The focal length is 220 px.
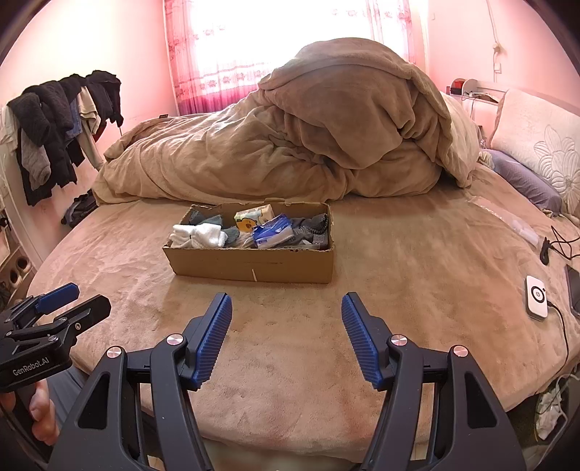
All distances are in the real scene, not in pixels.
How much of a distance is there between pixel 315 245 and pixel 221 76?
2.868 metres

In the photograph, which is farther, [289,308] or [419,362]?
[289,308]

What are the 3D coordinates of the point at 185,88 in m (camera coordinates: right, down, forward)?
(-1.351, -1.981, 2.258)

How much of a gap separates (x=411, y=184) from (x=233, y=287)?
0.481 m

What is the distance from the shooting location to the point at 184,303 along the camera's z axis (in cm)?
29.9

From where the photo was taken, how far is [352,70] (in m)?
0.282

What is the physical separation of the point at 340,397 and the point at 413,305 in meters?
0.159

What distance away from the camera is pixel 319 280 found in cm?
31.3

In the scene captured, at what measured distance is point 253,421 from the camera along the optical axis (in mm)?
180

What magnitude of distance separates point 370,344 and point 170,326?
11.37 inches

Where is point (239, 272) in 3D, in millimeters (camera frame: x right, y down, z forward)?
(-69, 50, 317)

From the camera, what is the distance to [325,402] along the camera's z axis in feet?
0.617

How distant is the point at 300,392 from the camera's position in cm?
20.1

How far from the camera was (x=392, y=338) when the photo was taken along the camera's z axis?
0.251 ft

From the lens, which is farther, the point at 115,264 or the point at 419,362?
the point at 115,264

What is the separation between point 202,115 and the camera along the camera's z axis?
2.733ft

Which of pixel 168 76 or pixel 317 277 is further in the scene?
pixel 168 76

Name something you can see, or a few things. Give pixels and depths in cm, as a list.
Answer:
- round bed (417, 290): 28.2 cm
